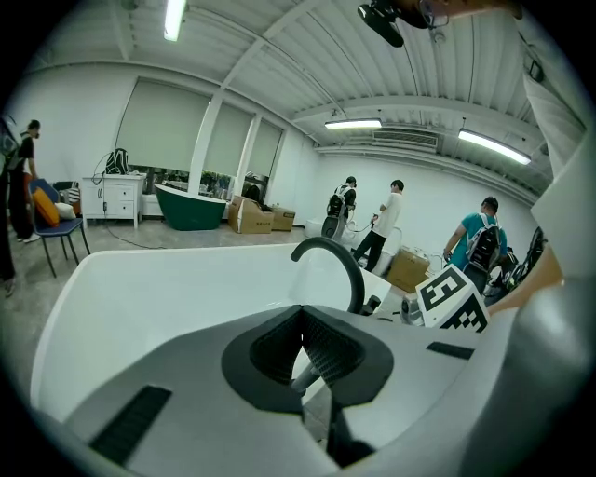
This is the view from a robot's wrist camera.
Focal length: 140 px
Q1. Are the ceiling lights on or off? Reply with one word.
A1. On

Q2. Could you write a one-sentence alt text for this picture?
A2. A fisheye view past a gripper shows a white basin with a dark curved faucet in a bright room where several people stand in the background.

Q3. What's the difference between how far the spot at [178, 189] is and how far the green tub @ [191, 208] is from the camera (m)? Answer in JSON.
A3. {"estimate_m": 0.34}

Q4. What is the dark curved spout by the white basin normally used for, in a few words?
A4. Running water into the basin

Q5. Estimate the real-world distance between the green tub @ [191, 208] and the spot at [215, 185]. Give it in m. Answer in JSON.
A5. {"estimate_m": 1.09}

